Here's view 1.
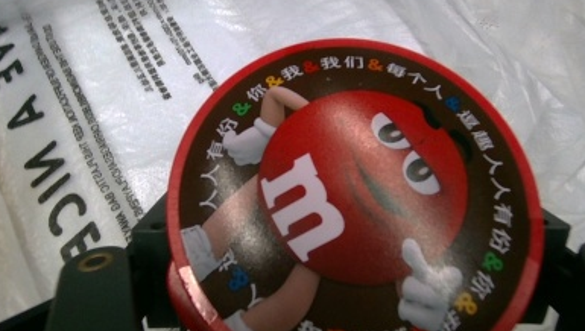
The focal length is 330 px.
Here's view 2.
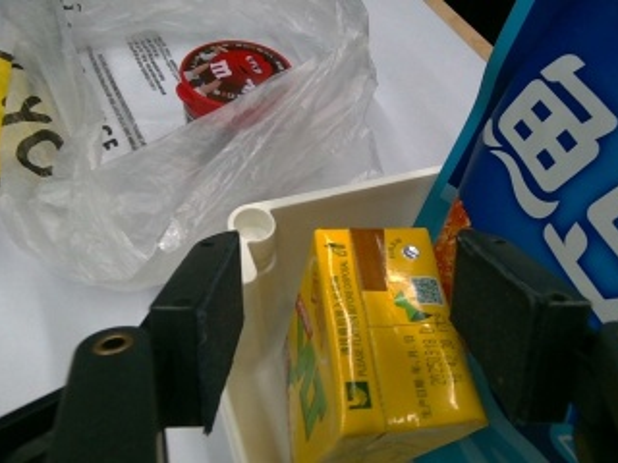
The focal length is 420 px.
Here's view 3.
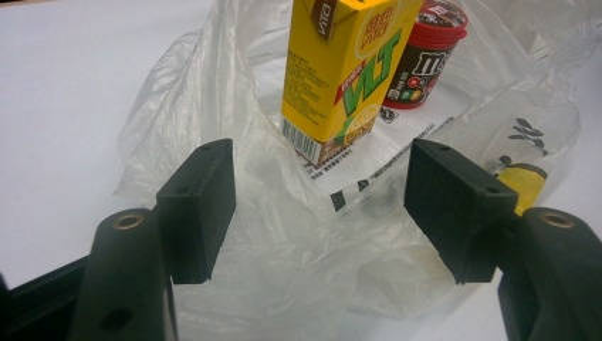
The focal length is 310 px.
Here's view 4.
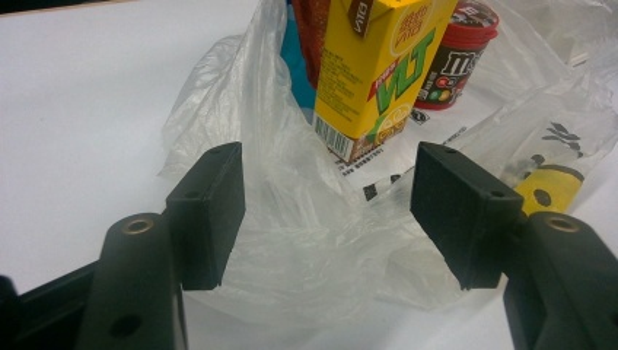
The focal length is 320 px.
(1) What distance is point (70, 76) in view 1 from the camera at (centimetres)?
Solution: approx. 15.0 cm
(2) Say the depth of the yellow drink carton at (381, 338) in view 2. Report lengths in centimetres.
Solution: approx. 11.7 cm
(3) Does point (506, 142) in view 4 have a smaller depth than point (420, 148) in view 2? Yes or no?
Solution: yes
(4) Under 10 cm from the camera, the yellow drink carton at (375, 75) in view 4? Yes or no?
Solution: no
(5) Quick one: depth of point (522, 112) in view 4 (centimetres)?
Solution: approx. 20.5 cm
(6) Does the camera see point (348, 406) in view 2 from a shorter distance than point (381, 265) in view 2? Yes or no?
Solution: yes
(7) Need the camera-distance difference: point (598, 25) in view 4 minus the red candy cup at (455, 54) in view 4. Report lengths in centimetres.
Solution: approx. 3.8 cm
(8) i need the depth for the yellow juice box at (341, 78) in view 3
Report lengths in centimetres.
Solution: approx. 16.4 cm
